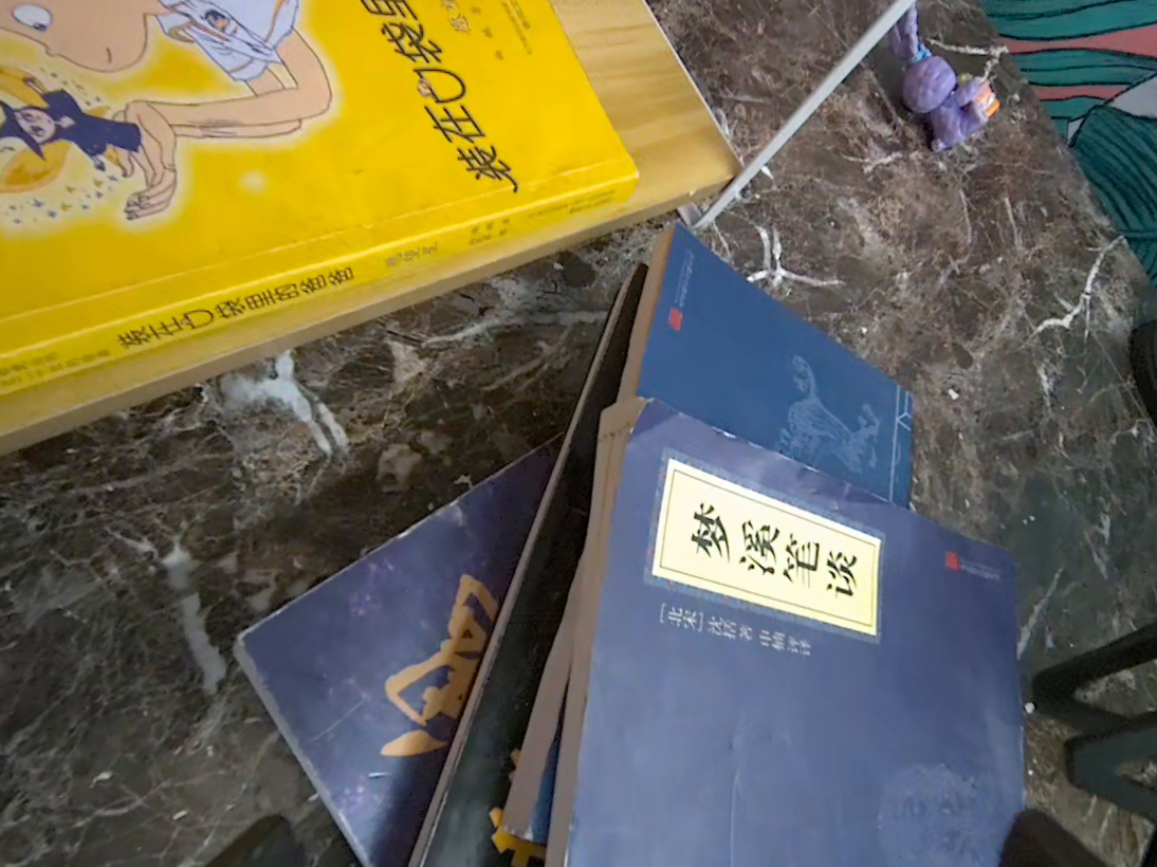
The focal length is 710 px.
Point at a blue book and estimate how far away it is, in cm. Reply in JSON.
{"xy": [365, 657], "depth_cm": 18.4}
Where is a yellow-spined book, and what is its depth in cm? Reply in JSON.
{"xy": [153, 84], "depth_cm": 18.5}
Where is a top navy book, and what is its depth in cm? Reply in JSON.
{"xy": [739, 362], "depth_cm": 24.9}
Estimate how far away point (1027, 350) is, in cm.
46.3
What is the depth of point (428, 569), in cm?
19.8
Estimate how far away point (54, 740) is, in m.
0.177
